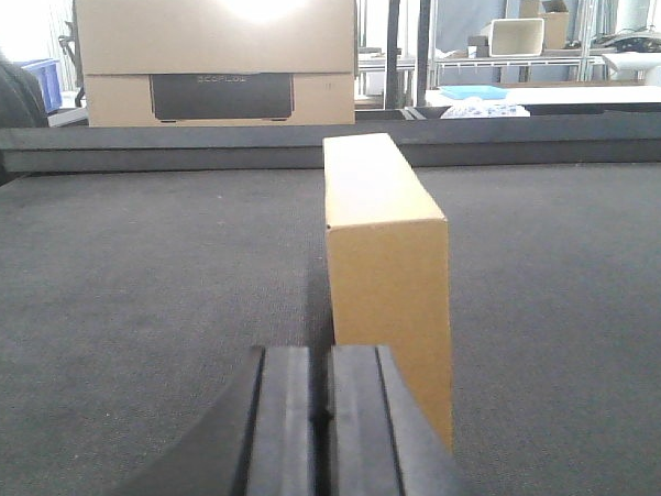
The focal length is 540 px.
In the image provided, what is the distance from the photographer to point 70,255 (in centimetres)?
60.5

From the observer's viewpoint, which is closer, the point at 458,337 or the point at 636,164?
the point at 458,337

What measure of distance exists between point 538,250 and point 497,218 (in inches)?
4.18

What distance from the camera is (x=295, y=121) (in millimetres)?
953

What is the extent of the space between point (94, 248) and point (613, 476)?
54.5cm

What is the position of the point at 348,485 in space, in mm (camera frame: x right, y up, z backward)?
(2, -33, -79)

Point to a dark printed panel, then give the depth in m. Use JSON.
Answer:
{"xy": [222, 97], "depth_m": 0.934}

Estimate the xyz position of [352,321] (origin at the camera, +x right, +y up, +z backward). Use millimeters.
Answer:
(10, -32, -237)

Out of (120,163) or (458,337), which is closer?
(458,337)

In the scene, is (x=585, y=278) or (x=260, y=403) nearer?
(x=260, y=403)

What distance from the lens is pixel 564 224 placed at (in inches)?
26.58

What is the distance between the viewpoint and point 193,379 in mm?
387

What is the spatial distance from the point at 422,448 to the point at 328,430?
15 mm

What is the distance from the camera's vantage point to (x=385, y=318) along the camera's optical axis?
24.1 centimetres

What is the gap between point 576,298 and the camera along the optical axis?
19.63 inches

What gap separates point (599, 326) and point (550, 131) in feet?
1.905

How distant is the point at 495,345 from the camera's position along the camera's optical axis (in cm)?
42.7

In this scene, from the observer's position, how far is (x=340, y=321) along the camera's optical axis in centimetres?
23.7
